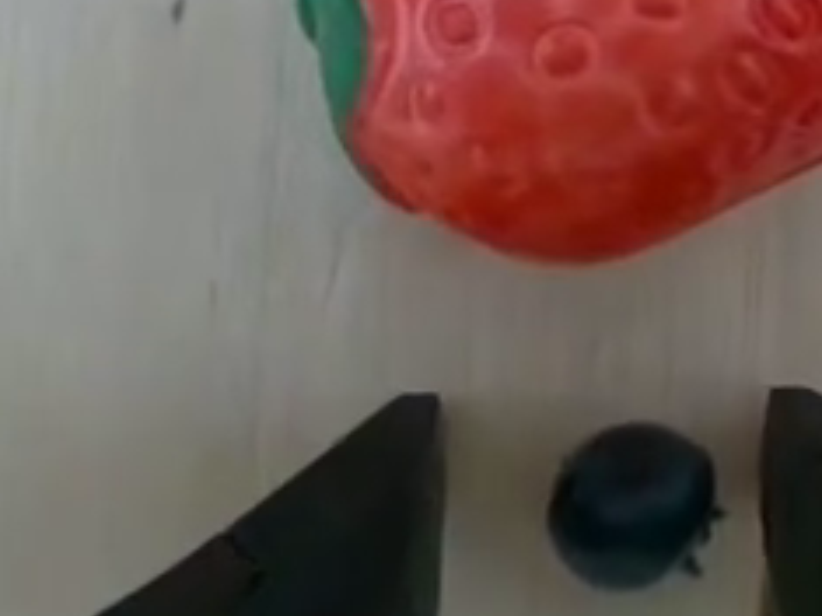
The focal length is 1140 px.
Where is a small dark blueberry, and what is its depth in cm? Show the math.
Pixel: (627, 505)
Opposite edges: (550, 507), (722, 507)
Apparent size = 722 − 550 = 172 px
True size ≈ 1.6 cm
Distance = focal length × true size ÷ apparent size = 1140 × 1.6 ÷ 172 = 10.6 cm
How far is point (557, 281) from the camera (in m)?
0.10
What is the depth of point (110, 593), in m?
0.07
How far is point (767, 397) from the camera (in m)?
0.10
